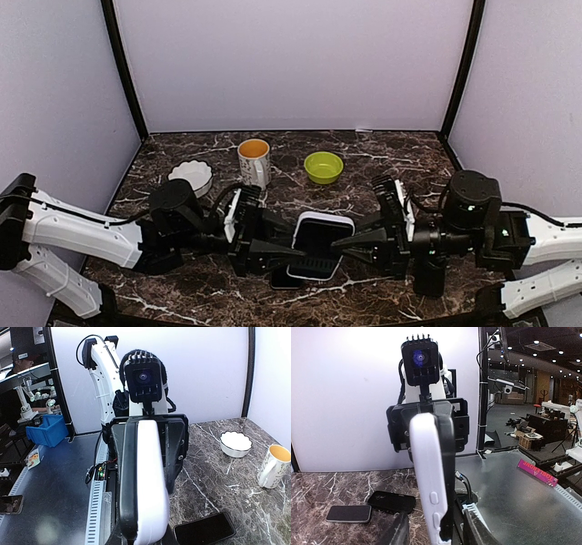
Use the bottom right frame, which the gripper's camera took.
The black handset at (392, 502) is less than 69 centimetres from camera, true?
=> Yes.
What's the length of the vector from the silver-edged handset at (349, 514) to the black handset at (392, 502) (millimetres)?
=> Roughly 142 millimetres in a straight line.
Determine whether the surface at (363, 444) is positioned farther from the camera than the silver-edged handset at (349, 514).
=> Yes.
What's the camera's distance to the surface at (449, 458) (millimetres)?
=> The depth is 68 millimetres.
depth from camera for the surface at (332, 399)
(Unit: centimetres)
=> The depth is 58.2 centimetres.
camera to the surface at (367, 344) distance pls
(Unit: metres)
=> I'd say 0.535 metres.
